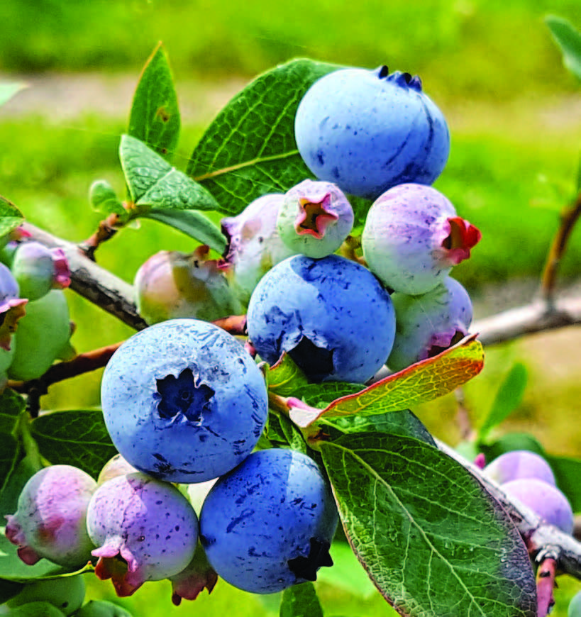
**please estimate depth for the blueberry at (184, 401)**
~0.117 metres

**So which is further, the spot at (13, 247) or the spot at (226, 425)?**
The spot at (13, 247)

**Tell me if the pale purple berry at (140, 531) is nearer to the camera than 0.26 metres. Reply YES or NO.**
YES

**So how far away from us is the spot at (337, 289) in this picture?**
~0.127 metres

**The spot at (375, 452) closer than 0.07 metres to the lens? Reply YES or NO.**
NO

